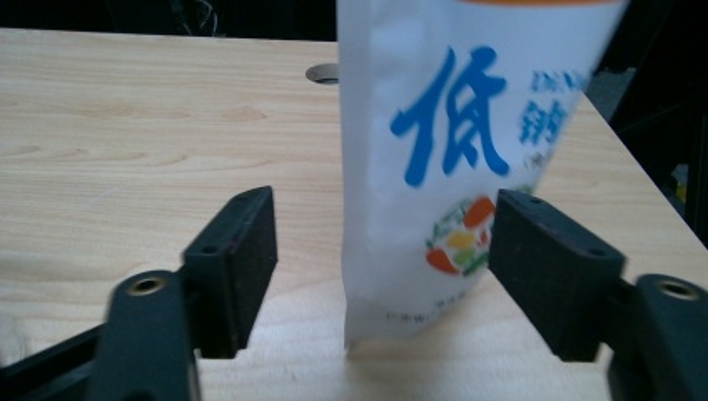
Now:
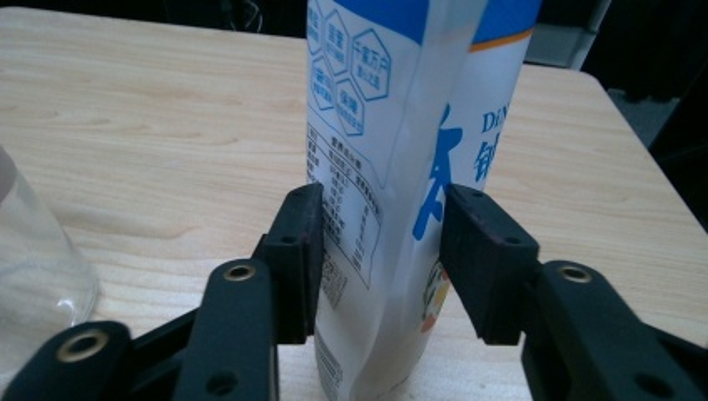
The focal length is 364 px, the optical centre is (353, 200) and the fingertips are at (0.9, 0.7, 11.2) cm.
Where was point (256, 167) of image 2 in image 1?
[208, 187]
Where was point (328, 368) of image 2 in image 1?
out of view
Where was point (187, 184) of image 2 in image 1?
[131, 213]
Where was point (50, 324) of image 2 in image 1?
out of view
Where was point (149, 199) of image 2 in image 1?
[87, 235]
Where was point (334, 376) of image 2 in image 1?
out of view
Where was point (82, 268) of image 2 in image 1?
[9, 326]
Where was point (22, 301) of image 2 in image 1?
out of view
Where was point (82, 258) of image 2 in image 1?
[8, 314]
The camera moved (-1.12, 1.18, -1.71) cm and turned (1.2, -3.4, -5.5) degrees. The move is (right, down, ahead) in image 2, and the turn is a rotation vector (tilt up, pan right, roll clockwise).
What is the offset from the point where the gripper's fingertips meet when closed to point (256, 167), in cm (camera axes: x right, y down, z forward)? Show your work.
Match in image 1: (208, 187)
Lens distortion: small
Corrected for the turn = (208, 187) rotated by (-1.2, 3.4, 5.5) degrees = (234, 182)
Parallax in x = 234 - 256 = -22 px
Pixels from centre = 234 - 353 = -119 px
Depth = (focal length · move right - pixels from centre · move ahead) / parallax = (364 · (-1.12) - (-119) · (-1.71)) / (-22) = (-407.68 - 203.49) / (-22) = -611.17 / (-22) = 27.8 cm
Right of the camera = (x - centre x) · depth / focal length = (256 - 353) · 27.8 / 364 = -7.4 cm
Down from the camera = (y - centre y) · depth / focal length = (167 - 200) · 27.8 / 364 = -2.5 cm
Offset = (right, down, depth) - fingertips = (-7.4, -2.5, 27.8) - (0.9, 0.7, 11.2) = (-8.3, -3.2, 16.6) cm
Between the fingers? no
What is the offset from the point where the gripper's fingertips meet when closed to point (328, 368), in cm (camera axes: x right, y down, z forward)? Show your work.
Match in image 1: out of view, so can't triangulate
Depth by eye ≈ 13.8 cm
Right of the camera = (x - centre x) · depth / focal length = (328 - 353) · 13.8 / 364 = -0.9 cm
Down from the camera = (y - centre y) · depth / focal length = (368 - 200) · 13.8 / 364 = 6.4 cm
Offset = (right, down, depth) - fingertips = (-0.9, 6.4, 13.8) - (0.9, 0.7, 11.2) = (-1.8, 5.7, 2.6) cm
Between the fingers? no
